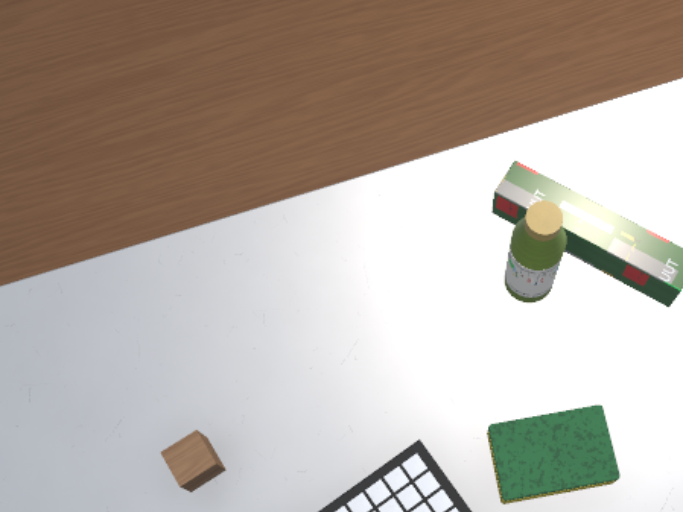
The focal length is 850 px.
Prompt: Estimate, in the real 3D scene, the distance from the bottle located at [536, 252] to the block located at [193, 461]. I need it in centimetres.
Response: 33.6 centimetres or so.

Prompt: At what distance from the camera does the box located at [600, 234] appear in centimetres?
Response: It's 75.9 centimetres away.

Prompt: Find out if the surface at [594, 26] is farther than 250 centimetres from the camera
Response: no

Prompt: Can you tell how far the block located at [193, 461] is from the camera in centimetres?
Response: That's 73.2 centimetres.

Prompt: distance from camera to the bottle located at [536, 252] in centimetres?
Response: 69.3 centimetres from the camera.

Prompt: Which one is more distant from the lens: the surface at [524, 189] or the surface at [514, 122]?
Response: I think the surface at [514, 122].

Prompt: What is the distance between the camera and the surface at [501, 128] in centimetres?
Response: The depth is 166.2 centimetres.

